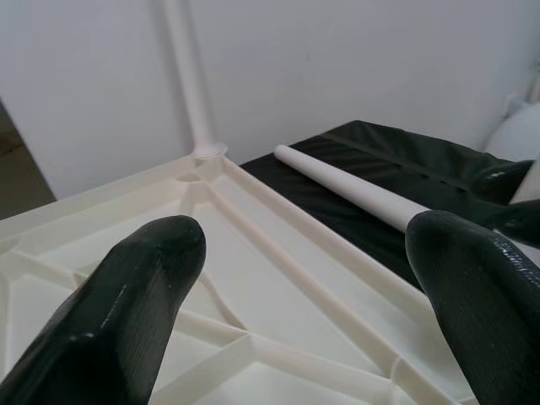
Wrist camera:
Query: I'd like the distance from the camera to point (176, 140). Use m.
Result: Roughly 0.571m from the viewpoint.
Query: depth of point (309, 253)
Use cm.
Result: Depth: 36.3cm.
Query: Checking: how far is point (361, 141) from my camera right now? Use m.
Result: Point (361, 141) sits about 0.655m away.
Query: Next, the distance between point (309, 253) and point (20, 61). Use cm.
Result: Around 44.9cm, point to point.
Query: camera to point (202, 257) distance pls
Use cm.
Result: Roughly 9.8cm from the viewpoint.
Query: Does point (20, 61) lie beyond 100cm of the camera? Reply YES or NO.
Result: NO.
